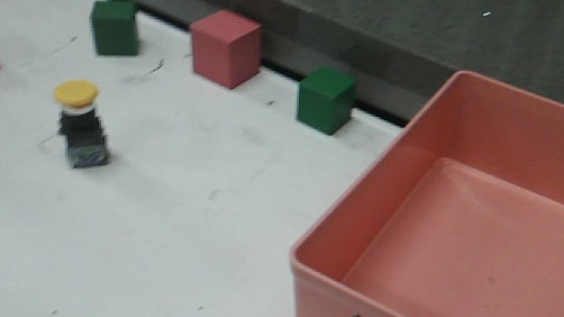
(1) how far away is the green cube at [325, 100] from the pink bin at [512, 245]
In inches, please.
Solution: Somewhere around 9.8 inches.
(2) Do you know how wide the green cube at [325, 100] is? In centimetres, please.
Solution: Maybe 6.2 centimetres.
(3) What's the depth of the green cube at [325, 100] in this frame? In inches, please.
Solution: The green cube at [325, 100] sits about 23.7 inches away.
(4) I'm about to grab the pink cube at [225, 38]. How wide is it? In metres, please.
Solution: Around 0.080 metres across.
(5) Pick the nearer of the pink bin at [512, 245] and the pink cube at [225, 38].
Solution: Should be the pink bin.
